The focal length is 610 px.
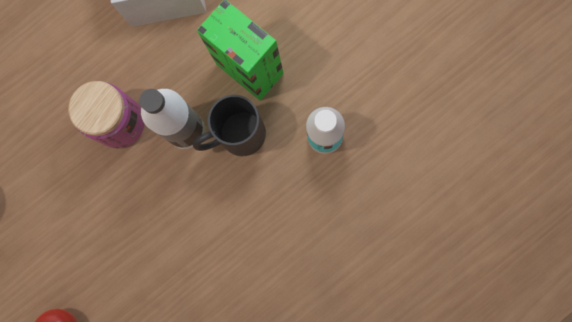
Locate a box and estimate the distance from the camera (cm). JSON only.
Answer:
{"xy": [242, 49], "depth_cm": 81.2}

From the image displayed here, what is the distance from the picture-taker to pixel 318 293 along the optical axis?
0.916 metres

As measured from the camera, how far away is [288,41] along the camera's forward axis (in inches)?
38.39

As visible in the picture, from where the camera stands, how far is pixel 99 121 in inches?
33.89

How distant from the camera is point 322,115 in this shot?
0.832 metres

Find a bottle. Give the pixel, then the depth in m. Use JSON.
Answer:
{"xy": [170, 117], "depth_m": 0.806}

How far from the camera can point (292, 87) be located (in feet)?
3.162

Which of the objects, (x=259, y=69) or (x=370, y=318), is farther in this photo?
(x=370, y=318)

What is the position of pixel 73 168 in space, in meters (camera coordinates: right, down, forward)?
(-0.338, 0.012, 0.966)

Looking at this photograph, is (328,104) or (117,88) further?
(328,104)

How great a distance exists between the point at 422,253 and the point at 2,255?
65.2 centimetres

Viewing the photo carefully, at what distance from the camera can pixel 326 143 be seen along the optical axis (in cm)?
86.1

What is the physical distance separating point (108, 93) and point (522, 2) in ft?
2.143

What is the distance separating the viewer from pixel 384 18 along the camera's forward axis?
3.185ft

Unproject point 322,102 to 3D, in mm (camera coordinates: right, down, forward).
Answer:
(58, -92, 957)

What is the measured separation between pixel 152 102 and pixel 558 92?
61.5 centimetres

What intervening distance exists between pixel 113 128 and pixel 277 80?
0.865 feet

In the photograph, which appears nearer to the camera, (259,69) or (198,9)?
(259,69)

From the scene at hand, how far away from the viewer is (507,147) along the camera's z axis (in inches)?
36.62

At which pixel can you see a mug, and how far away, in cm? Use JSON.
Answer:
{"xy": [233, 126], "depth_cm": 95.6}
